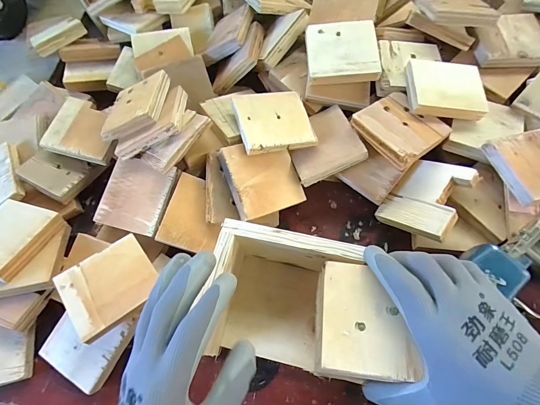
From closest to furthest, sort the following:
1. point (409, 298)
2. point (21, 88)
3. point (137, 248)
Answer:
1. point (409, 298)
2. point (137, 248)
3. point (21, 88)

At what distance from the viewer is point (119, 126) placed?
1.266ft

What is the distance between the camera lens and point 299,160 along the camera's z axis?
0.393 m

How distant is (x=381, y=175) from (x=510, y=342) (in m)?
0.220

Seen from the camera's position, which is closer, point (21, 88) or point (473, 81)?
point (473, 81)

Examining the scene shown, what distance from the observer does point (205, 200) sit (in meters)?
0.372

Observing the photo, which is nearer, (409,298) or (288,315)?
(409,298)

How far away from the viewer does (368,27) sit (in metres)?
0.412

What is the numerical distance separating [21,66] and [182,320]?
0.624m

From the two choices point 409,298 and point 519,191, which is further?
point 519,191

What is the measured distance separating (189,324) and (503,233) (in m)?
0.349

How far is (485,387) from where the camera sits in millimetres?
199

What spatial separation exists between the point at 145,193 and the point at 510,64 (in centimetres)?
51.5

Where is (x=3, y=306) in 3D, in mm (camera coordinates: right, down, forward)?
(-299, 117, 344)

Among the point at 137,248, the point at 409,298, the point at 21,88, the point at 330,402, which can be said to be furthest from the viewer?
the point at 21,88

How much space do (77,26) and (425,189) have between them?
1.948 feet

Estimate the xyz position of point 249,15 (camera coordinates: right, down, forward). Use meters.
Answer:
(-0.032, -0.283, 0.466)

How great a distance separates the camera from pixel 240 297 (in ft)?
1.183

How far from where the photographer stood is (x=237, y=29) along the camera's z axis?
1.446 feet

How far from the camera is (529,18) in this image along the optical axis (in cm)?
44.0

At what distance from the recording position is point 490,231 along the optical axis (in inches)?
13.99

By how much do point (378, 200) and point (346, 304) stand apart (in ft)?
0.540

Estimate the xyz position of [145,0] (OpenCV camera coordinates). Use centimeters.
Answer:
(-20.4, -33.0, 50.4)
